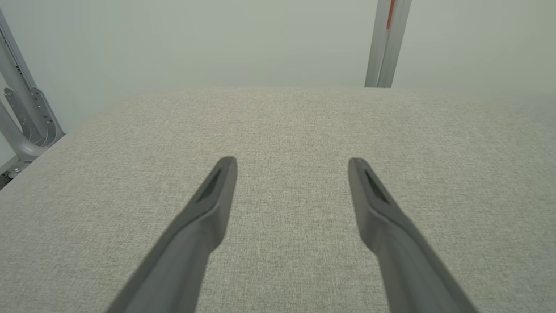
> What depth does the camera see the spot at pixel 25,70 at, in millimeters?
792 millimeters
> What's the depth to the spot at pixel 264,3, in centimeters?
65.7 centimeters
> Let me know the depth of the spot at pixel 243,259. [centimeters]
20.6 centimeters
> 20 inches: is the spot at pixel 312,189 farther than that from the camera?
no
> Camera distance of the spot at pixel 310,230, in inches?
8.7 inches
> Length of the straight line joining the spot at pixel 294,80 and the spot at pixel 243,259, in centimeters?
62.9 centimeters
